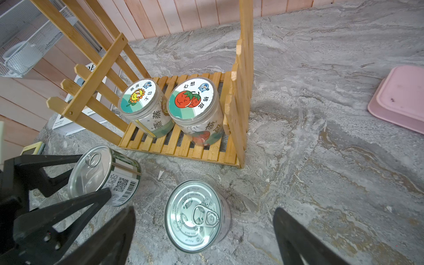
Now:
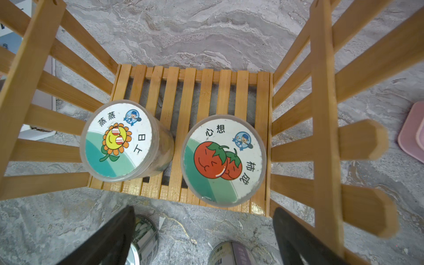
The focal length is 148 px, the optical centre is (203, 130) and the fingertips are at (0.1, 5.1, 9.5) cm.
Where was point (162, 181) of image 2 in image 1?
[164, 142]
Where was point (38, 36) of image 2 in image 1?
[113, 52]
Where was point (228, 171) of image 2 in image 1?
[192, 103]
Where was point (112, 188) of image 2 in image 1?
[133, 145]
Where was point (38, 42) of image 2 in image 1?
[112, 54]
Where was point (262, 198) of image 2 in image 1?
[233, 151]
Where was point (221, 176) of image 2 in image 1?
[188, 106]
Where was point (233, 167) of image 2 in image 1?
[195, 100]
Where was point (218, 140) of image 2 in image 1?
[189, 89]
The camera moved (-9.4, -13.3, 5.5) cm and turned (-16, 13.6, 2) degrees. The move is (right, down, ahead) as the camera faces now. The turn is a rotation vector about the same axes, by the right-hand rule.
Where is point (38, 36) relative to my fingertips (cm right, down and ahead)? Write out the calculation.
In image 1: (113, 52)
Lens distortion: small, but non-square pixels can throw off triangulation
Depth by eye ≈ 15.2 cm
Right of the camera ≈ -16.9 cm
Down from the camera ≈ -9.1 cm
From the fingertips = (right, down, depth) - fingertips = (-16.9, -9.1, 15.2) - (0.1, 5.1, 9.5) = (-17.0, -14.2, 5.7) cm
Would the fingertips close on that exact spot? no
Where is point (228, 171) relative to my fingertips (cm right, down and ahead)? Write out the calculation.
In image 1: (192, 103)
Lens distortion: small
With the camera's turn undone = (192, 103) rotated by (16, -13.6, -2) degrees = (150, 55)
Shift in y = 55 - 171 = -116 px
Pixels from centre = 55 - 130 = -75 px
Depth = (focal length * move down - pixels from centre * move ahead) / shift = (148 * (-13.3) - (-75) * 5.5) / (-116) = (-1968.4 - (-412.5)) / (-116) = -1555.9 / (-116) = 13.4 cm
Right of the camera ≈ 2.3 cm
Down from the camera ≈ 3.4 cm
From the fingertips = (right, down, depth) - fingertips = (2.3, 3.4, 13.4) - (0.1, 5.1, 9.5) = (2.2, -1.7, 3.9) cm
Would the fingertips close on that exact spot? no
